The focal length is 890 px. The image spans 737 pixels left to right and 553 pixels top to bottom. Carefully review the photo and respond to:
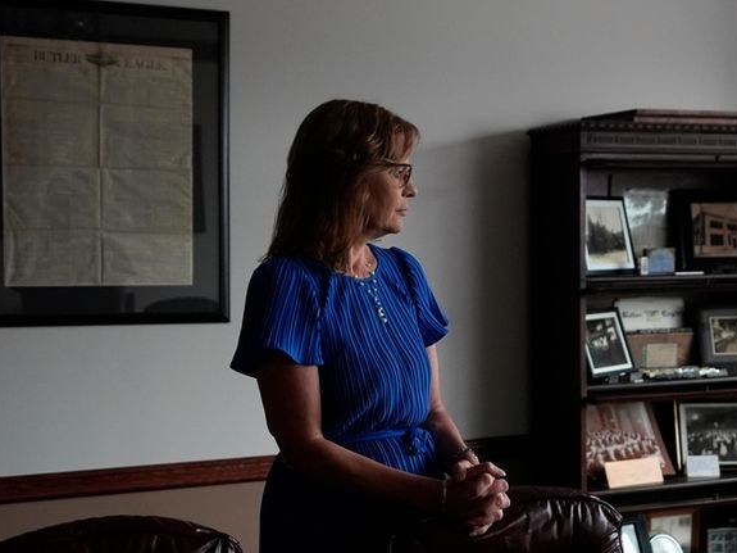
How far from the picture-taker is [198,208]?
99.4 inches

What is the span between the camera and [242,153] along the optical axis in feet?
8.48

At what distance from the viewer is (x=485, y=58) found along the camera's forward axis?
2.86 meters

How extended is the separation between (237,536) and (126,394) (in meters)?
0.53

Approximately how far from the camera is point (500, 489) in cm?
149

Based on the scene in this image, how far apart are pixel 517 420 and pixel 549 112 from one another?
1015mm

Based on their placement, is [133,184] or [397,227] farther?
[133,184]

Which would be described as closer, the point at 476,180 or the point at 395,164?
the point at 395,164

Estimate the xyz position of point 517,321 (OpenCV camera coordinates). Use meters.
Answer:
(0.49, 0.15, 2.94)

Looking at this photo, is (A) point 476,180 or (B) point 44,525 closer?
(B) point 44,525

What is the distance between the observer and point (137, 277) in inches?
97.2

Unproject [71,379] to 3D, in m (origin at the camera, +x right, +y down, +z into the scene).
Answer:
(-0.81, 0.28, 2.43)

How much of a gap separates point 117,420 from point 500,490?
1.35m

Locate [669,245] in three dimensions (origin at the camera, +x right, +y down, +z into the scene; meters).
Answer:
(1.01, -0.10, 3.03)

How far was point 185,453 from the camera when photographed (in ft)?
8.40

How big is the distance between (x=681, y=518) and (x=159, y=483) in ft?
5.59

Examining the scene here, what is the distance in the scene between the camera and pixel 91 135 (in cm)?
241

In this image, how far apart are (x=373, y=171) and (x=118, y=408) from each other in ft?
4.28

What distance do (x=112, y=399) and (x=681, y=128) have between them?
6.14 ft

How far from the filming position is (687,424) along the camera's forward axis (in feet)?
9.90

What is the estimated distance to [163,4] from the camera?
8.08ft

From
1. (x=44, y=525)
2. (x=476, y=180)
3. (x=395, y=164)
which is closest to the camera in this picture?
(x=395, y=164)

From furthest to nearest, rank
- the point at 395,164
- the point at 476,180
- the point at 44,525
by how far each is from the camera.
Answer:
1. the point at 476,180
2. the point at 44,525
3. the point at 395,164
